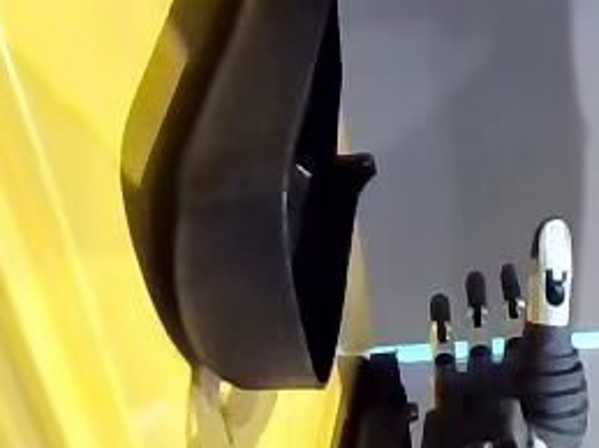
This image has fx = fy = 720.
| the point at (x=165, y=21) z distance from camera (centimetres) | 22.7 |
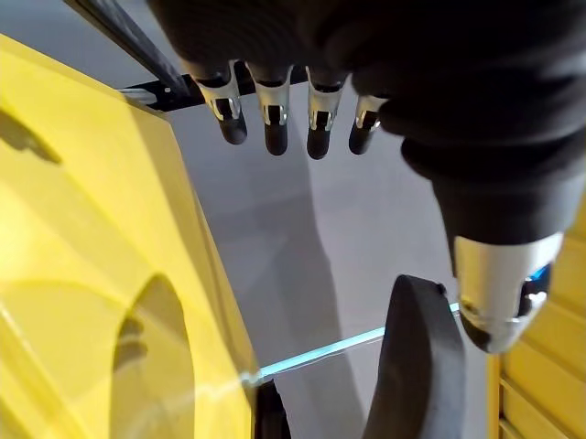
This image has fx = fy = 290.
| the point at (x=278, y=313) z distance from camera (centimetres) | 86.8 |
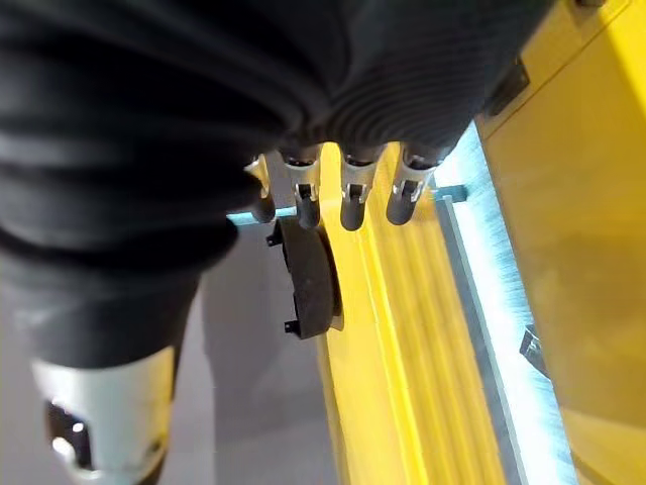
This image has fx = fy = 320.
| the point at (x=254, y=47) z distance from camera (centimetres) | 5.3 |
